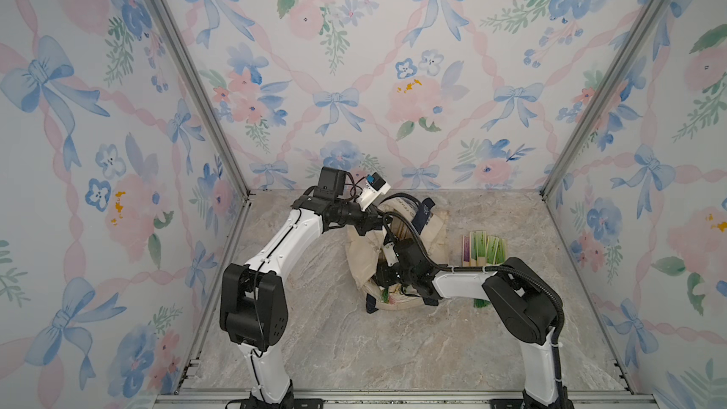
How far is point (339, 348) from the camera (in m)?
0.864
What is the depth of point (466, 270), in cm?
66.4
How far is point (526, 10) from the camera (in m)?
0.801
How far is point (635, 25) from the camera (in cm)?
80.7
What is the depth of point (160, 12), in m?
0.762
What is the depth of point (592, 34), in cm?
83.7
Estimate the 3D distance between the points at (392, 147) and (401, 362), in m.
0.704
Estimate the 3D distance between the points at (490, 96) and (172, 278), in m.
1.054
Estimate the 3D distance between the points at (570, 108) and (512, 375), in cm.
82.8
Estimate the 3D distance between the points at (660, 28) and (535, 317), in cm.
81.0
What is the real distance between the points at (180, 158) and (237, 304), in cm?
59.6
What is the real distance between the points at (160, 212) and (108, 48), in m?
0.359
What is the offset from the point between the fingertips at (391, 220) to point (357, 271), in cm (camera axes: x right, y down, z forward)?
-9.6, 14.6, 6.2
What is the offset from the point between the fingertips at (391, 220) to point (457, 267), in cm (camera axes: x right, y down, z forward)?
13.7, 10.6, -15.3
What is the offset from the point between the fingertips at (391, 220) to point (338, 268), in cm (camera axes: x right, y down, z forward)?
-16.4, 15.4, 18.2
